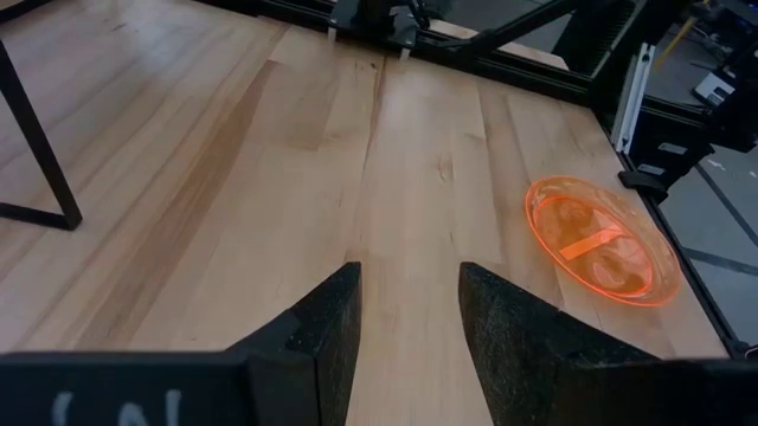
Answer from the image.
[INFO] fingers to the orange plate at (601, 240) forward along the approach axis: 25.4 cm
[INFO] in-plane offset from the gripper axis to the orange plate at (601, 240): 20.8 cm to the right, 9.7 cm down
